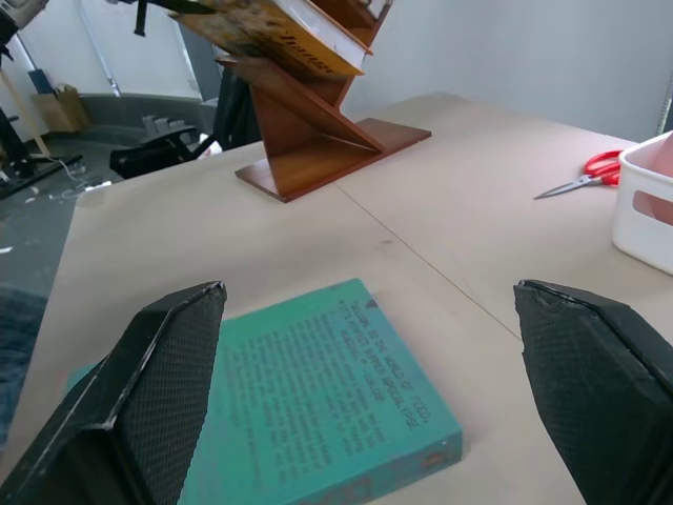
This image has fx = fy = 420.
Prompt: What's the range from the camera to the shelf located at <314, 142>?
Response: 0.667 m

Prompt: how far away is the shelf located at <314, 142> from point <468, 296>
Response: 0.417 m

Prompt: How far back from the lens is point <468, 296>?
Response: 0.335 m

Prompt: Can you tell how far point <618, 424> is from the camera?
Response: 0.063 m

